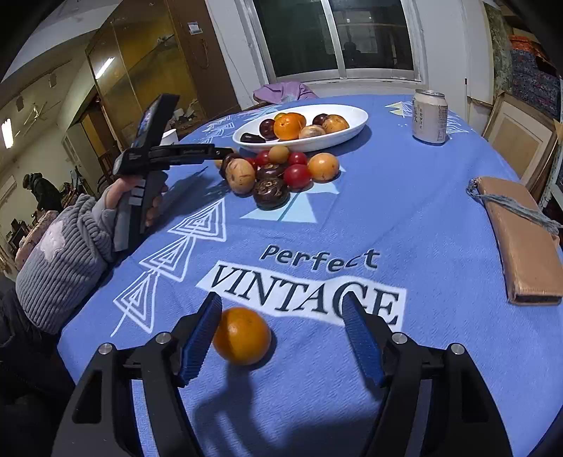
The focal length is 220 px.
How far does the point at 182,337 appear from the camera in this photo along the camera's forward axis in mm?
76

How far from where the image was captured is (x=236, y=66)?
1191 mm

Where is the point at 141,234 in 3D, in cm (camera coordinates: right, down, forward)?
(-19.6, -0.8, 25.5)

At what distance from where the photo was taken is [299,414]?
9.4 centimetres

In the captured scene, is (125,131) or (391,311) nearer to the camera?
(391,311)

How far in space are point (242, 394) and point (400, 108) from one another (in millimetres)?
610

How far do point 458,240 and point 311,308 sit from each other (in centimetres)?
14.6

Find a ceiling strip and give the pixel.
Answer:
(7, 133)

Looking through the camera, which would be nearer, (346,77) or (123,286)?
(123,286)

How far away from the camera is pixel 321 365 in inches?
4.47

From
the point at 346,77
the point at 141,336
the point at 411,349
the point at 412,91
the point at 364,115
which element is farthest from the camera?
the point at 346,77

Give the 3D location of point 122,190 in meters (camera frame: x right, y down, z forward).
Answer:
(-0.203, -0.063, 0.214)

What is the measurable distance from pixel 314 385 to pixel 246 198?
227mm

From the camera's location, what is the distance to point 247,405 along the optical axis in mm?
103

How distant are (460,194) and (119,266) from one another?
441 millimetres

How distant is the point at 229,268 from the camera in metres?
0.192

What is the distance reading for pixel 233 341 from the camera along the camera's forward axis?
10.8cm

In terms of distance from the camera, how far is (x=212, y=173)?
1.175 ft
